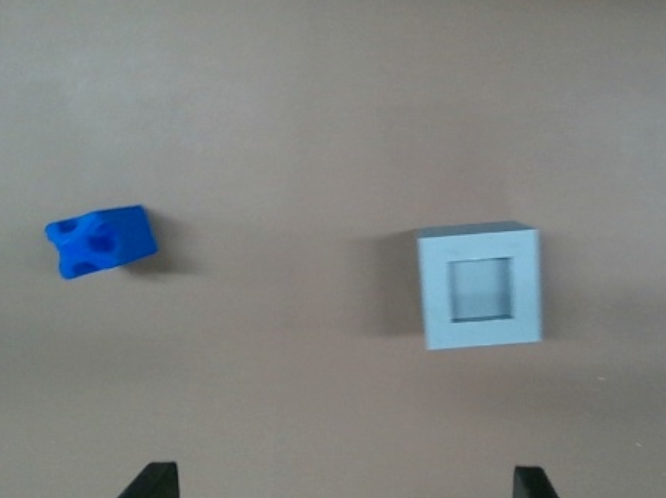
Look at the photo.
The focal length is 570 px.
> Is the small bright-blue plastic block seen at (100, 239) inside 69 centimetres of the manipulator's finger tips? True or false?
True
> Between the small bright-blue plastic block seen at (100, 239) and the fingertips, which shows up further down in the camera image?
The fingertips
